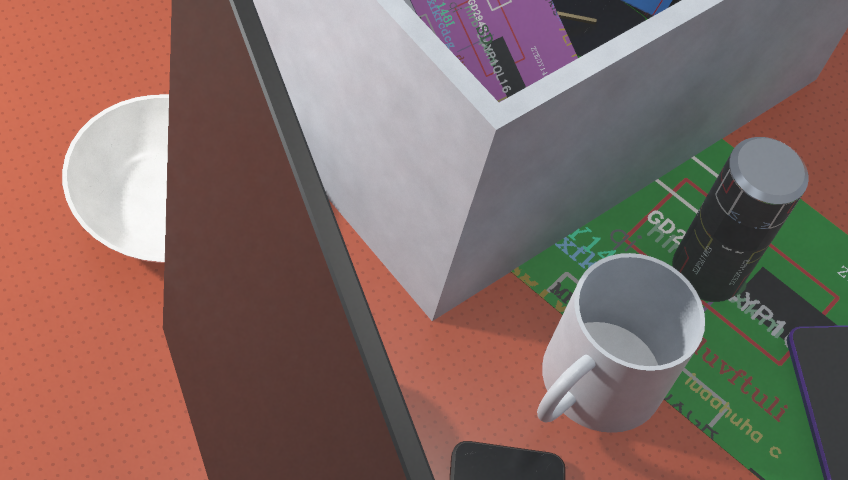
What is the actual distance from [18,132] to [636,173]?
43.8 centimetres

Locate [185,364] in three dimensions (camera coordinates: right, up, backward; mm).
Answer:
(-127, -66, -797)

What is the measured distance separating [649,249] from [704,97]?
0.118m

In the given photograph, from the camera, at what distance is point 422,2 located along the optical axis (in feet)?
3.416

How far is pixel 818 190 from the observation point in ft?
3.733

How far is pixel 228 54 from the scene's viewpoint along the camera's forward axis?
1.766 ft

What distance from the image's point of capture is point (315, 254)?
1.572ft

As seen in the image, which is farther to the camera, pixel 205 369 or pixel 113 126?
pixel 113 126

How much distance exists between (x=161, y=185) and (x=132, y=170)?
23mm

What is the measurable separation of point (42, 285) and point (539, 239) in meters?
0.338

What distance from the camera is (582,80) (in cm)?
86.9

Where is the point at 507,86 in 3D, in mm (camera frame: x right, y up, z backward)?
(58, 107, -1045)

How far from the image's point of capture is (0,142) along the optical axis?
1.044 m

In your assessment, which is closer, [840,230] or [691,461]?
[691,461]

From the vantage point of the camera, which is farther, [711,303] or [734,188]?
[711,303]

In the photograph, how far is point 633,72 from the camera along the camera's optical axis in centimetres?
91.4

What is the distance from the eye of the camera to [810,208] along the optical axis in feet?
3.696
